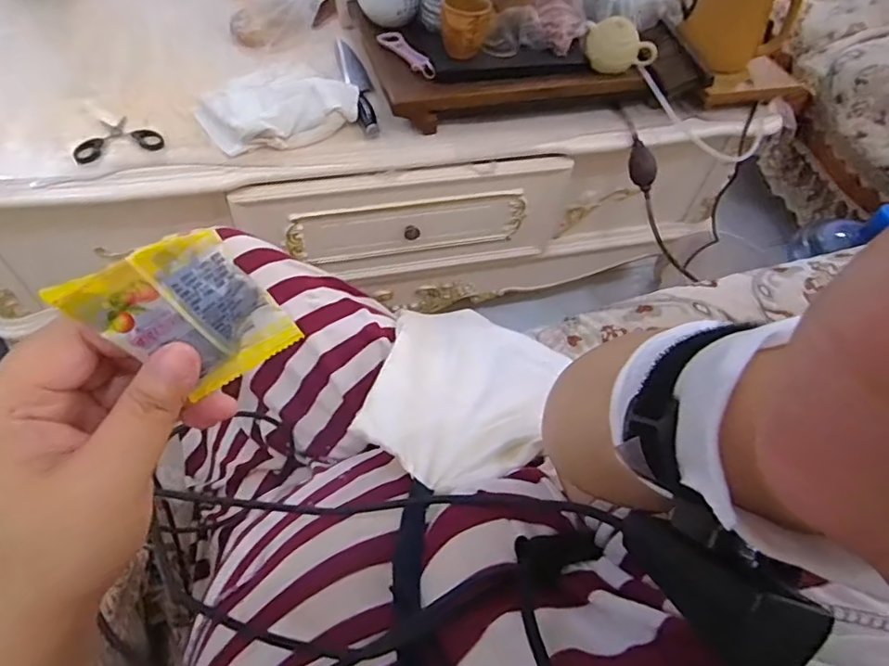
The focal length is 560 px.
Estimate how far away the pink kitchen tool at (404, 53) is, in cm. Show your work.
Edges: (382, 33), (435, 77)
Physical size parallel to the image plane ≈ 11.4 cm
Size in the image = sqrt((435 - 382)^2 + (77 - 33)^2) = 69 px
Distance from the camera = focal length * physical size / size in the image = 560 * 11.4 / 69 = 92.5 cm
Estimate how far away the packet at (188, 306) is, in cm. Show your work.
Edges: (41, 291), (303, 336)
Physical size parallel to the image plane ≈ 10.3 cm
Size in the image = sqrt((303 - 41)^2 + (336 - 291)^2) = 266 px
Distance from the camera = focal length * physical size / size in the image = 560 * 10.3 / 266 = 21.7 cm
